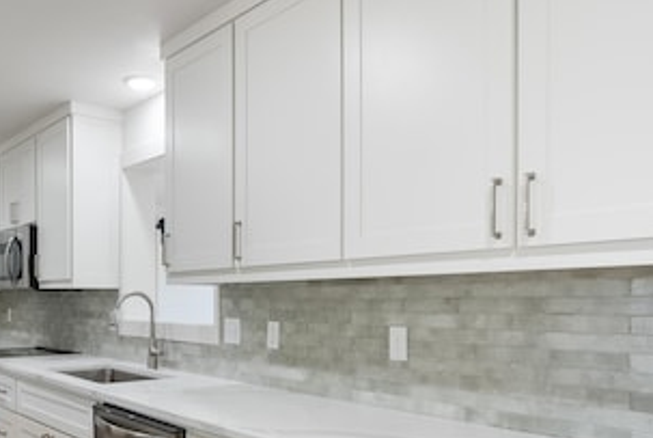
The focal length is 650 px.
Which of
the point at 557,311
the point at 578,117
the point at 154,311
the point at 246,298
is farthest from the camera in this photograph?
the point at 154,311

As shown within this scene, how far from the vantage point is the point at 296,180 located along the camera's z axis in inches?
83.6

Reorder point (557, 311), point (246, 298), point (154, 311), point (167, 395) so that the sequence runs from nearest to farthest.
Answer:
point (557, 311) < point (167, 395) < point (246, 298) < point (154, 311)

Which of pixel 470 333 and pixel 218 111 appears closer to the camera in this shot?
pixel 470 333

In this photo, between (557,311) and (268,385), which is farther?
(268,385)

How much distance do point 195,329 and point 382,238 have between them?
1.45 m

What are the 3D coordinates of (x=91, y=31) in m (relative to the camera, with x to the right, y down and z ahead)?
(-0.96, -0.76, 2.62)

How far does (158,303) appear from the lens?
3385mm

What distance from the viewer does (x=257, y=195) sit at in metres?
2.25

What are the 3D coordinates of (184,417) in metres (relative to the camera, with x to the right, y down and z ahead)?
(-0.44, 0.62, 1.91)

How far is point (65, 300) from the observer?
167 inches

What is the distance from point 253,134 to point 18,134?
2.56 m

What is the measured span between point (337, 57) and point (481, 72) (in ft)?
1.68

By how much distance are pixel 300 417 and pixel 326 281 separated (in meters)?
0.61

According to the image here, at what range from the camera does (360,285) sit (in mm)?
2292

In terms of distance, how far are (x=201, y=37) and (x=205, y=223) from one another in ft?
2.38

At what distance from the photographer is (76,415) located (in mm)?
2504

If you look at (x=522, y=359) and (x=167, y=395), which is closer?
(x=522, y=359)

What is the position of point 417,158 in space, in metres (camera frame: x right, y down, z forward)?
(0.22, -0.15, 1.79)

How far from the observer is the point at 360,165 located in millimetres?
1926

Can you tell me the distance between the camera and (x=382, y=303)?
7.26 feet

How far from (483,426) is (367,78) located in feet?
3.41

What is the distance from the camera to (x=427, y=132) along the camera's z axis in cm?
177
